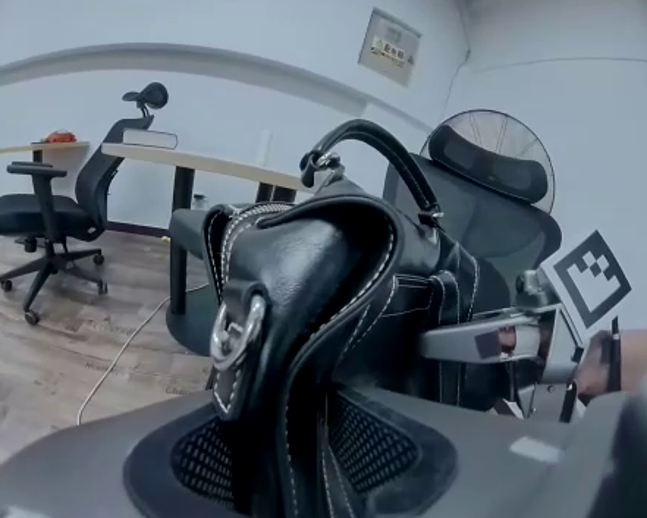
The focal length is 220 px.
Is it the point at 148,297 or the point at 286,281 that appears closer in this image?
the point at 286,281

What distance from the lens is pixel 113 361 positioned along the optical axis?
0.526 meters

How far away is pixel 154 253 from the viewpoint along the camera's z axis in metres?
1.283

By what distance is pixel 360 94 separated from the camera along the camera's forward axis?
1462 millimetres

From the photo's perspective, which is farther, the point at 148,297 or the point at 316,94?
the point at 316,94

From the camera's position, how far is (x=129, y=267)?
1.032 metres

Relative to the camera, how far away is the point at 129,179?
1.270 m

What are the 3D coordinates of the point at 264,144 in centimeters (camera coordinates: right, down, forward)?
(-27.2, -57.0, 101.0)

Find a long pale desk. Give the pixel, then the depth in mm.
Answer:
(197, 163), 334 mm

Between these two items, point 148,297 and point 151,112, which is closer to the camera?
point 148,297

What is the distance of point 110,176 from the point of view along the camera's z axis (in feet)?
2.363

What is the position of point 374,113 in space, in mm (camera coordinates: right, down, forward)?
(409, -1091, 1542)

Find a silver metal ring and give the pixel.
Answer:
(235, 329)

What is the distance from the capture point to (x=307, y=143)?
157.8 centimetres

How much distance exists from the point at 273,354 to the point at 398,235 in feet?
0.220

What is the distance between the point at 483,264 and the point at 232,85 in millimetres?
1764

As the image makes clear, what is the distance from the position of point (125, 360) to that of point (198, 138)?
4.851ft

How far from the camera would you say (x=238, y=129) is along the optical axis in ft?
4.608

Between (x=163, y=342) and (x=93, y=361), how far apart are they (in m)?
0.286
